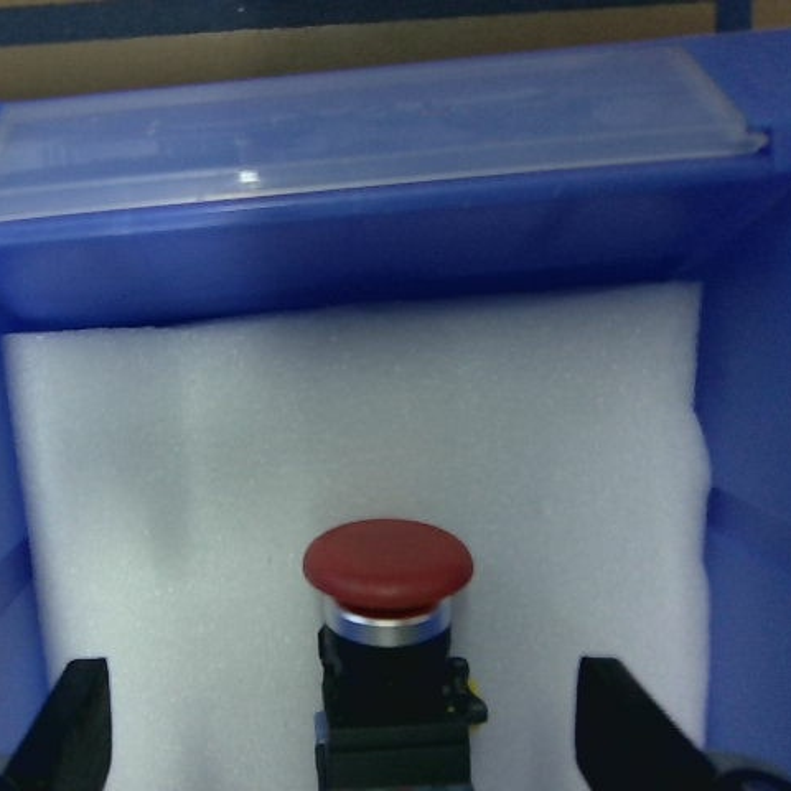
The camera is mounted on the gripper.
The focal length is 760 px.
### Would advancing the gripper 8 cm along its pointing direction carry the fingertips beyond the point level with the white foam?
Yes.

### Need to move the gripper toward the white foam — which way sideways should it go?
Right.

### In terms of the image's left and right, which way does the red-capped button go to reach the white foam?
Right.

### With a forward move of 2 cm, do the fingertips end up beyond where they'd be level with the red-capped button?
Yes.

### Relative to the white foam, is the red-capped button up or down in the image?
Down.

